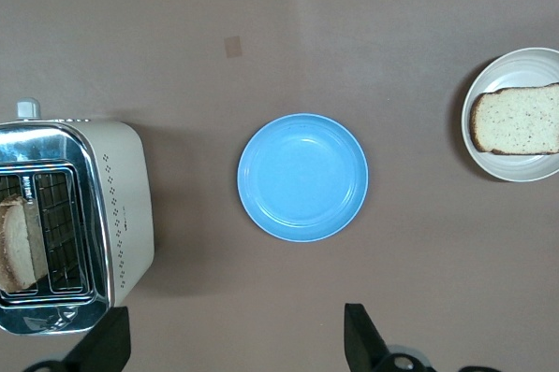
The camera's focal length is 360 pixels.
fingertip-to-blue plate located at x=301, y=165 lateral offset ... 7 cm right
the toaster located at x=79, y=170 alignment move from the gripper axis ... 19 cm left, 5 cm up
